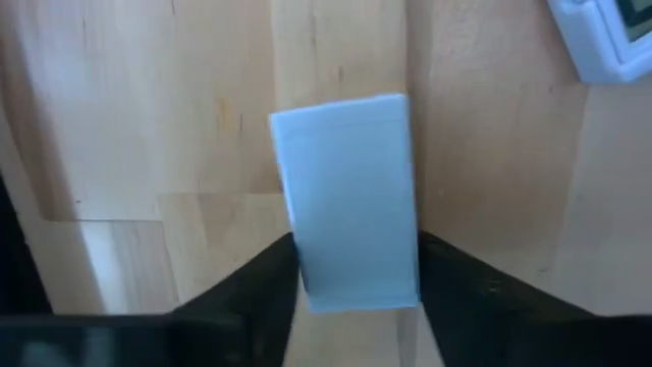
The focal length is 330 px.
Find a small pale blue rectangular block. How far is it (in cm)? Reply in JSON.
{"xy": [342, 139], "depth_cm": 8.4}
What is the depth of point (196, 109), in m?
0.09
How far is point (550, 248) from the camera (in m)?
0.10
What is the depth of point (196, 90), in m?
0.09
